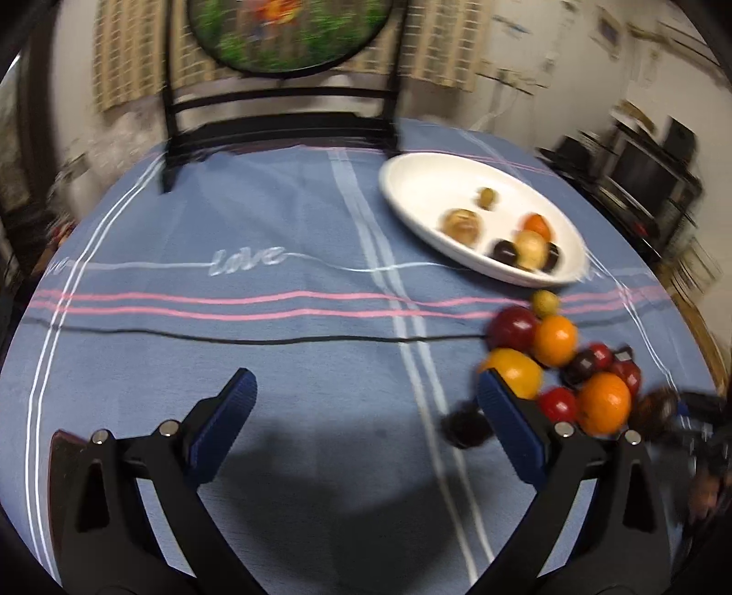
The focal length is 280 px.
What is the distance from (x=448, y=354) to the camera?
0.182 meters

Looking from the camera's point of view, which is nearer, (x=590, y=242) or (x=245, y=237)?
(x=245, y=237)

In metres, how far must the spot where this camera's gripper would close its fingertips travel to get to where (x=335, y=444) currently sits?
0.050

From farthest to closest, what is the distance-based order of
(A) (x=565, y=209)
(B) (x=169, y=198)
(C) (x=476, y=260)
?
(A) (x=565, y=209) > (B) (x=169, y=198) > (C) (x=476, y=260)

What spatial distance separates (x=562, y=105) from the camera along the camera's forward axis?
0.922 meters

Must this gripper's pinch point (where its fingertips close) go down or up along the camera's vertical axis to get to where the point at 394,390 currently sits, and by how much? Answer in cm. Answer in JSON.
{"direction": "down", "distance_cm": 2.5}

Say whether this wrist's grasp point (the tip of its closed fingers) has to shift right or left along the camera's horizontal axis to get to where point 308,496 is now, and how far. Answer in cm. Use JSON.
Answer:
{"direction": "left", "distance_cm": 2.9}

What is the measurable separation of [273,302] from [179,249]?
0.118 m

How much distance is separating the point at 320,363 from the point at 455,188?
292 millimetres

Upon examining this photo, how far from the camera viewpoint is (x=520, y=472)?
65 mm

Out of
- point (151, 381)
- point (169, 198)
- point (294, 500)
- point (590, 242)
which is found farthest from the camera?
point (590, 242)

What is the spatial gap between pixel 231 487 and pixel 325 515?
0.165 ft

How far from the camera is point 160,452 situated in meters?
0.051

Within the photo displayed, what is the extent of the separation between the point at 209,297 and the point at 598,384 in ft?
0.934

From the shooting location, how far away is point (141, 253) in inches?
7.92

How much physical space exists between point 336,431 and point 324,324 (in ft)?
0.232

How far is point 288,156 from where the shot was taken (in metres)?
0.363

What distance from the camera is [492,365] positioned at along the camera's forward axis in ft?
0.492

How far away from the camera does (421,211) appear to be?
0.290m

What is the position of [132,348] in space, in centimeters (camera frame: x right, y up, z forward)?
(-16.3, -4.0, 14.3)

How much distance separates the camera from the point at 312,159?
363 millimetres

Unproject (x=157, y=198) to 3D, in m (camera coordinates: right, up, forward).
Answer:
(-0.261, 0.115, 0.267)

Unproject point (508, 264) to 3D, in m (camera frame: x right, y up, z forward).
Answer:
(0.126, 0.023, 0.227)

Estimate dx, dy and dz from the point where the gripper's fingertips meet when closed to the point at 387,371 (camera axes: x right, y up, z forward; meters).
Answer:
(0.013, -0.015, 0.037)

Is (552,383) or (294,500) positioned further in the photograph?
(552,383)

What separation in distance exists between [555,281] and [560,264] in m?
0.085

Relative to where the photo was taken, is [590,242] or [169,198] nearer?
[169,198]
